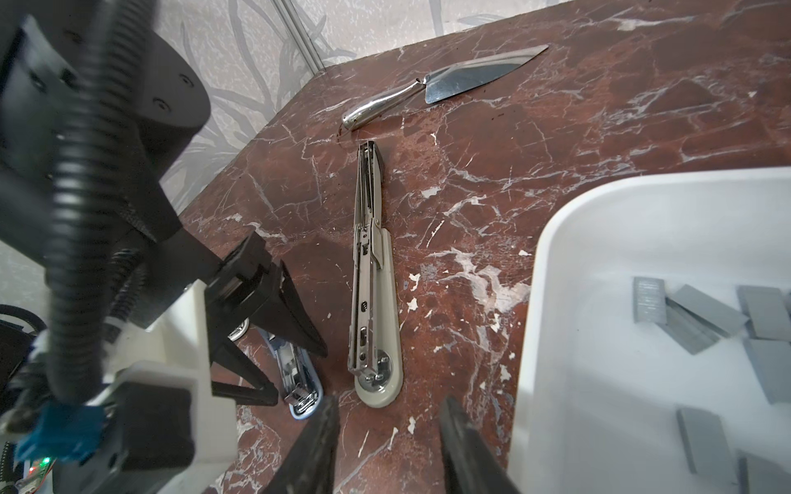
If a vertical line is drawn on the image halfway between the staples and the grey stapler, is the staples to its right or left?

right

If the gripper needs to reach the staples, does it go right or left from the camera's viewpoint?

right

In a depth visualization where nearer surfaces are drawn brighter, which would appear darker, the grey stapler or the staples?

the grey stapler

